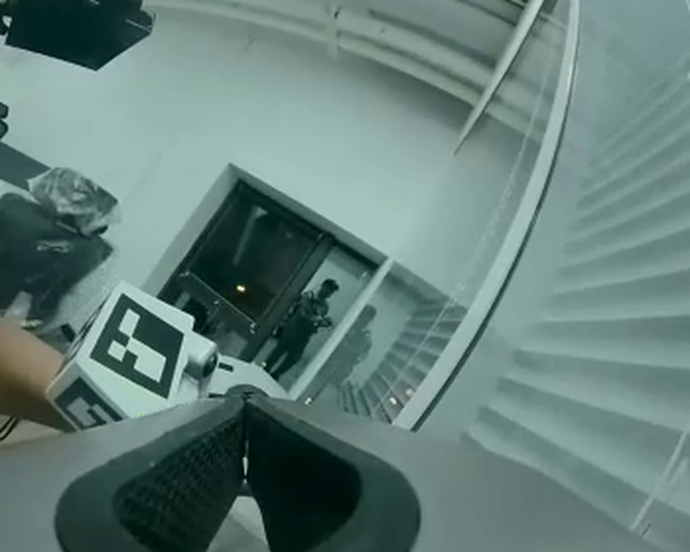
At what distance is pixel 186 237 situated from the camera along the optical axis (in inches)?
74.73

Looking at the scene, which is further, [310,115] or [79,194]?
[310,115]

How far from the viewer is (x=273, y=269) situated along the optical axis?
6.676 ft

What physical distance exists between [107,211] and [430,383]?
1.273 meters

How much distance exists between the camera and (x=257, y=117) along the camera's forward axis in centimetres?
191.8

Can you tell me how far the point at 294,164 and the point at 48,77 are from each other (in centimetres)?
349.7

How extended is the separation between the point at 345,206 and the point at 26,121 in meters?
3.762

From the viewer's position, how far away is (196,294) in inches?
77.89

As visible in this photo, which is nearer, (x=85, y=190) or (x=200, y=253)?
(x=85, y=190)

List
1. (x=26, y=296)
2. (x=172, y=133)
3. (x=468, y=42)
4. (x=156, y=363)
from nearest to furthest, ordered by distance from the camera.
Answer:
(x=156, y=363) → (x=26, y=296) → (x=468, y=42) → (x=172, y=133)

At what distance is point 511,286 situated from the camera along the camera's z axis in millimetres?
251

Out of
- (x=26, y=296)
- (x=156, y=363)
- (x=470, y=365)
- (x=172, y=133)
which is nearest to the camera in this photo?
(x=156, y=363)

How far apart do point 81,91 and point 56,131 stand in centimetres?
51.5

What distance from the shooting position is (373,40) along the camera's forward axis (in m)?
1.612

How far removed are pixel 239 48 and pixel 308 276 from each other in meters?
2.040

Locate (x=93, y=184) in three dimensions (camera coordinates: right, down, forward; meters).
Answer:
(-0.939, -0.354, 0.829)

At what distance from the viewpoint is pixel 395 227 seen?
71.85 inches

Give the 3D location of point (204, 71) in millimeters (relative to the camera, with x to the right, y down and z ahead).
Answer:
(-1085, -1749, 1980)

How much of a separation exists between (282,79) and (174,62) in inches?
44.44

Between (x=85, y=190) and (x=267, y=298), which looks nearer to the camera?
(x=85, y=190)

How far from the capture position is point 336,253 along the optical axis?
2103 mm

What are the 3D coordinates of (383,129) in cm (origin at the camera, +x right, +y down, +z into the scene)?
(29.5, -96.4, 191.3)

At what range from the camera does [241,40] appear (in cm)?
203.7
